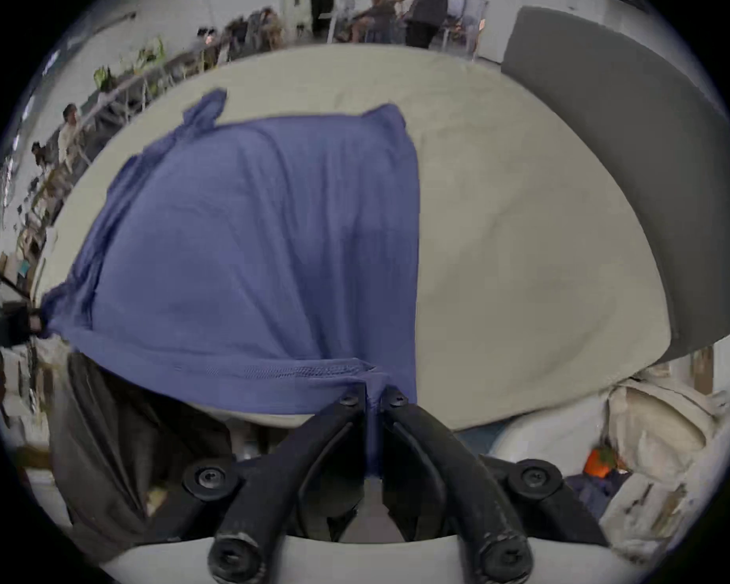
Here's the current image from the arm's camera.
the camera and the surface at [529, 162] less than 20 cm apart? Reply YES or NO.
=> NO
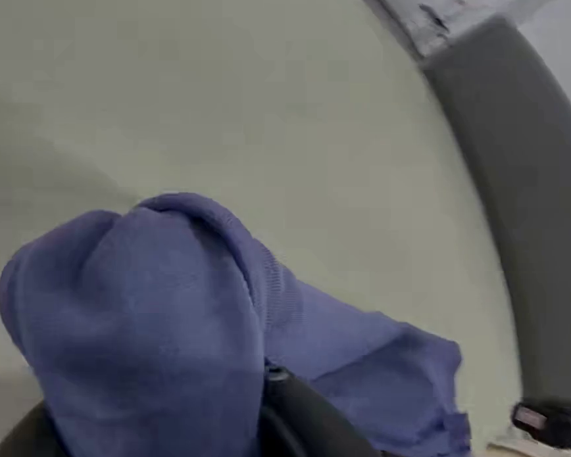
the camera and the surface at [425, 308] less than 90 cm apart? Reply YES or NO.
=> YES
